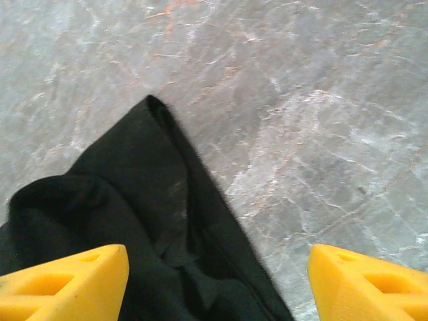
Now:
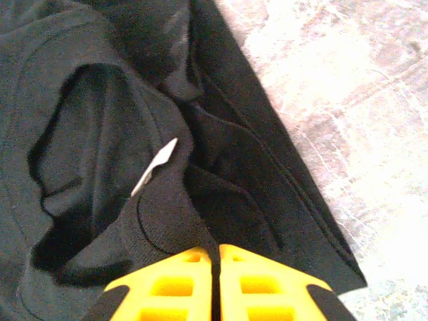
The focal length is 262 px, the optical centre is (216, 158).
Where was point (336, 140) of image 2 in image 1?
hidden
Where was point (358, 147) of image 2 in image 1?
hidden
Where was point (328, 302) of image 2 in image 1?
on the gripper
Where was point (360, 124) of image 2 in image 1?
hidden
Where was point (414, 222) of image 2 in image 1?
out of view
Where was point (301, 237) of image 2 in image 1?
out of view
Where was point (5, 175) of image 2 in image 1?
hidden
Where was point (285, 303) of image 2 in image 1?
on the gripper
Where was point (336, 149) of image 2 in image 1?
hidden
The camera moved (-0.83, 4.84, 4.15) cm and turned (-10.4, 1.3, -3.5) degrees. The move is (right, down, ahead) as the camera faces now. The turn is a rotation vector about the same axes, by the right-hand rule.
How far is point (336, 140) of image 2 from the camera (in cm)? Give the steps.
In image 1: hidden, so can't triangulate
Depth by eye ≈ 13.7 cm
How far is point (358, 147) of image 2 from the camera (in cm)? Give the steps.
In image 1: hidden, so can't triangulate
Depth by eye ≈ 13.4 cm
